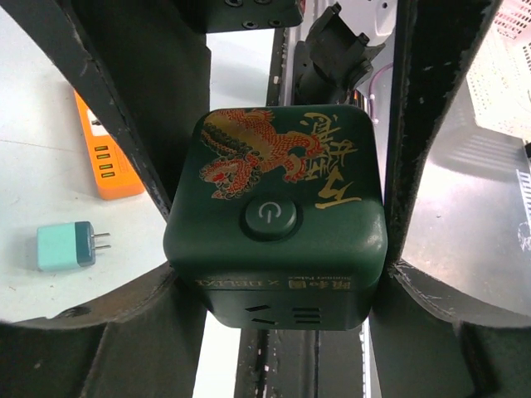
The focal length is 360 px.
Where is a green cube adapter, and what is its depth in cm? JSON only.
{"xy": [276, 240], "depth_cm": 8.7}
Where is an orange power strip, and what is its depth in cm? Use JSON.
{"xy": [118, 182], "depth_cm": 36.7}
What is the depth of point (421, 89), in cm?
7.1
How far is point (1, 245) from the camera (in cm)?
33.6
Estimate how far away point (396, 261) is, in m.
0.109
